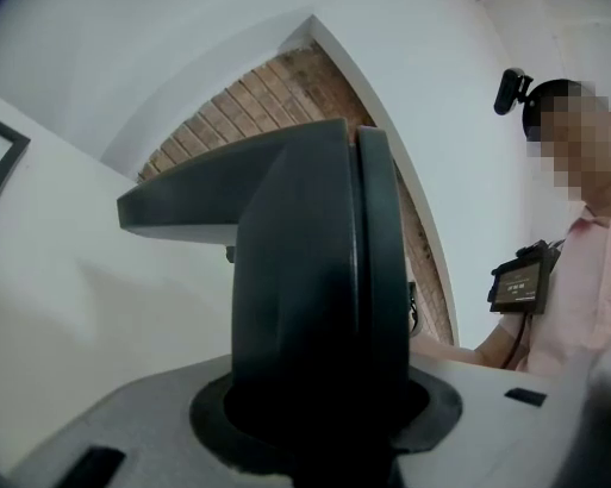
Operator: Say whether the spot at pixel (x=431, y=312) is located less than 2m from the camera that shot this.
[a] Yes
[b] No
Robot: a
Operator: As seen in the photo, which lies farther from the camera: the spot at pixel (x=454, y=220) or the spot at pixel (x=440, y=123)?
[a] the spot at pixel (x=454, y=220)
[b] the spot at pixel (x=440, y=123)
Robot: a
Operator: Tell me how far into the scene the telephone at (x=310, y=274) sits, measured from the camera.
[a] 0.06m
[b] 0.02m
[c] 0.03m
Robot: a
Operator: Does the spot at pixel (x=444, y=316) appear deeper in the image than the spot at pixel (x=332, y=261)?
[a] Yes
[b] No
Robot: a
Operator: How far does the spot at pixel (x=324, y=107) lie from the point of view of this shot?
[a] 0.33m
[b] 1.09m
[c] 0.59m
Robot: c
